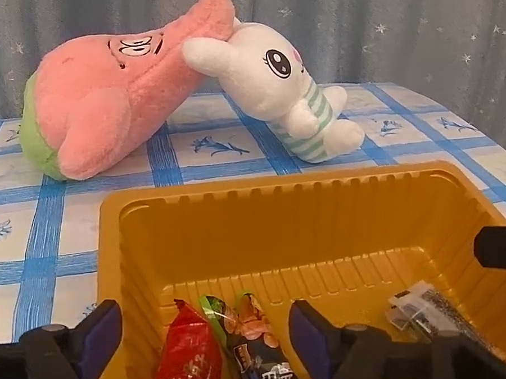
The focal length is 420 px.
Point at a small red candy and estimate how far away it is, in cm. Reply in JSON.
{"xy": [189, 371], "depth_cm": 19.0}
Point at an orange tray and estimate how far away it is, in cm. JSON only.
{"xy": [342, 240], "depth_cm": 29.8}
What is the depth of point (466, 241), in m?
0.267
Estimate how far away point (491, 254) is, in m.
0.164
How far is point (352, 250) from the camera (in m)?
0.304
